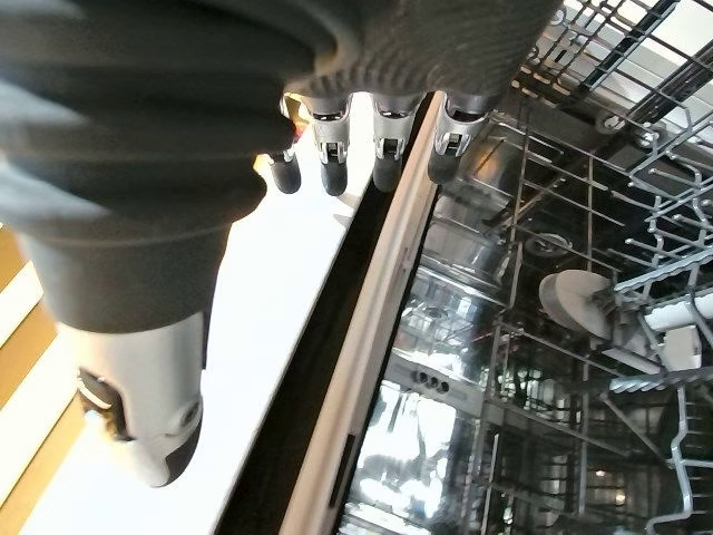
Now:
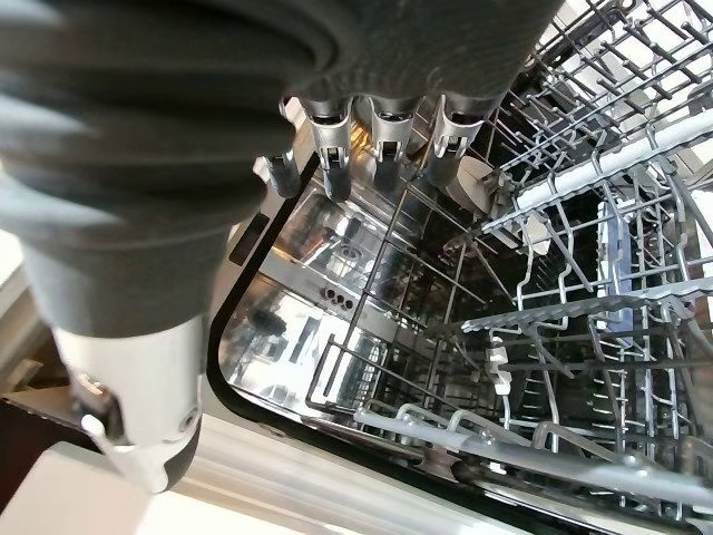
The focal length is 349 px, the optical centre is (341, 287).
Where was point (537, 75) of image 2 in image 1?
[630, 134]
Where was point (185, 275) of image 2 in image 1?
on the gripper
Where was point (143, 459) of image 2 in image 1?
on the gripper
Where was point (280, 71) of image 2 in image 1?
on the gripper
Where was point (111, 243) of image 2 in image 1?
on the gripper
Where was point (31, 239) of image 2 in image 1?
on the gripper
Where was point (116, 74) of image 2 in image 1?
on the gripper
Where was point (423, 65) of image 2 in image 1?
on the gripper
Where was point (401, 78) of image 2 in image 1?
on the gripper
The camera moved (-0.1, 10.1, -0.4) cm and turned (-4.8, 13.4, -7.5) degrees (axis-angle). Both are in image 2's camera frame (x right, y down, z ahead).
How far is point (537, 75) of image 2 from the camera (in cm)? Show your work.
Match in image 1: (630, 134)
Lens distortion: small
Without the rotation = (630, 134) rotated by (4.8, -13.4, 7.5) degrees = (536, 154)
Shift in y = 154 - 75 = 79 px
Pixels from centre = 154 - 287 = -133 px
Depth = (focal length * move down - pixels from centre * move ahead) / shift = (349 * 10.1 - (-133) * (-0.4)) / 79 = (3524.9 - 53.2) / 79 = 3471.7 / 79 = 43.9 cm
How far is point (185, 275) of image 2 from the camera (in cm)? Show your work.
Match in image 1: it moves with the camera, so can't triangulate
Depth ≈ 5.8 cm
